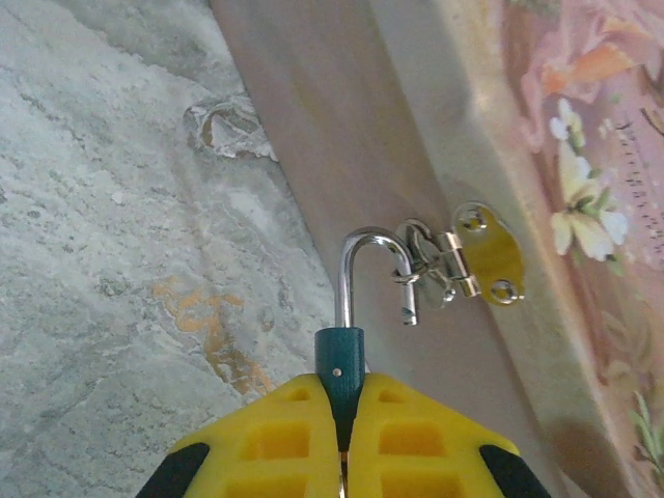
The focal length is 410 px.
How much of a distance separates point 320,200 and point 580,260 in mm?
80

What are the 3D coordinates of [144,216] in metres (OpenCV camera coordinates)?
(-0.058, -0.010, 0.123)

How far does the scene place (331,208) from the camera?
0.439ft

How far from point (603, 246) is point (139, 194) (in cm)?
12.4

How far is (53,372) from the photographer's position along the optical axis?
0.106m

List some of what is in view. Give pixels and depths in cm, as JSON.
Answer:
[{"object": "teal padlock", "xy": [339, 358], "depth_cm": 8.5}, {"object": "pink illustrated box", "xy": [581, 156], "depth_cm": 9.0}, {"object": "brass hasp", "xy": [486, 254], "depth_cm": 8.6}]

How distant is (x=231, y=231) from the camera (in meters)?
0.135

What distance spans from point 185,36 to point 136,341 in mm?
101

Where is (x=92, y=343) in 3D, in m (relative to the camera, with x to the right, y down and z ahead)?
(-0.067, 0.026, 0.111)

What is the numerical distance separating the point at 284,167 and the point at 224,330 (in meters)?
0.060

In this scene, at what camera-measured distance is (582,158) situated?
3.54 inches

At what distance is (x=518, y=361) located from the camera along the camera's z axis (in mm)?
91

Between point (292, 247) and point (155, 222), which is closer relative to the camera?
point (155, 222)

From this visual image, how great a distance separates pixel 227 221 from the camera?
13.5cm

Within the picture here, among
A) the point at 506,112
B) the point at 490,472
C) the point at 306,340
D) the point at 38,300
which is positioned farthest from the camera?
the point at 306,340

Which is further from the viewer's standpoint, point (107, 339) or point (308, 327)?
point (308, 327)

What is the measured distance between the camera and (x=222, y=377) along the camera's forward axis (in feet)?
0.416

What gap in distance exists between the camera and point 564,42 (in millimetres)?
94
